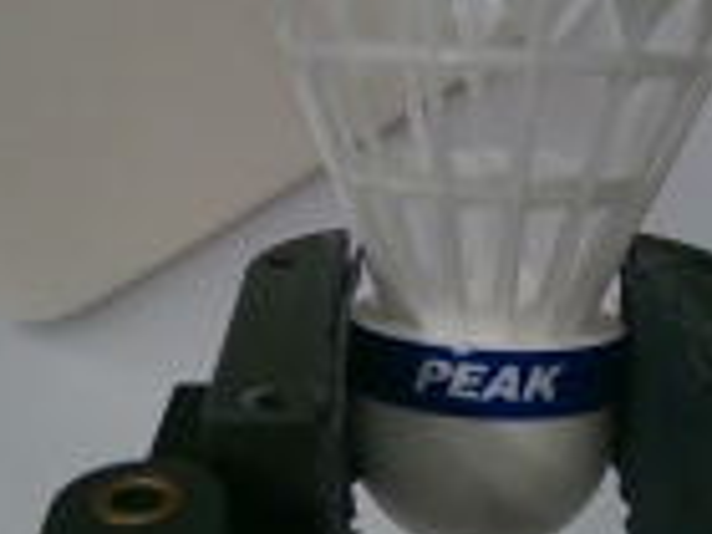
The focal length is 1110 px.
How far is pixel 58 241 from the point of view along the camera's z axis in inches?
12.12

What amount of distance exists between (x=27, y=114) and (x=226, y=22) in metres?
0.054

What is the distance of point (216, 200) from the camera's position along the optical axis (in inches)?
13.18

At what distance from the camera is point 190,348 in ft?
1.120

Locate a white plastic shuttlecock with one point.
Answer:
(521,58)

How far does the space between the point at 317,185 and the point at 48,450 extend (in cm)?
11.7

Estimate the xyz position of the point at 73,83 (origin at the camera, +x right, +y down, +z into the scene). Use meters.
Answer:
(-0.068, -0.044, 0.265)

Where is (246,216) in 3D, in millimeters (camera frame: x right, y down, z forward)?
(-35, -17, 359)

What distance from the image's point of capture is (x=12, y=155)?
0.272m

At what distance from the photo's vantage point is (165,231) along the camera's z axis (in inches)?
13.06

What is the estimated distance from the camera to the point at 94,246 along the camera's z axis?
319 millimetres

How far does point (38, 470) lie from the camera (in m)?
0.331

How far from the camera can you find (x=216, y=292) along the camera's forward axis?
350 millimetres
